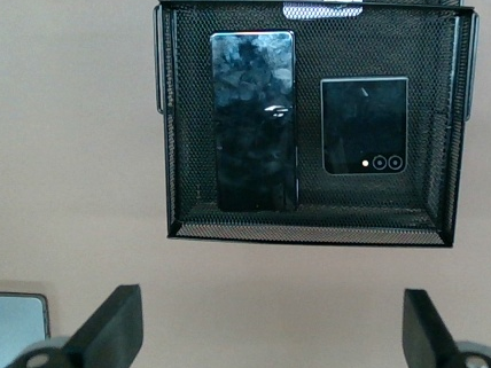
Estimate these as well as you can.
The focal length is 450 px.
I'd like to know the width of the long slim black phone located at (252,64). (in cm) 7.2
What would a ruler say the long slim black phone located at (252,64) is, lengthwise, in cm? 16.3
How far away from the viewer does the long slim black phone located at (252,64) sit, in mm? 393
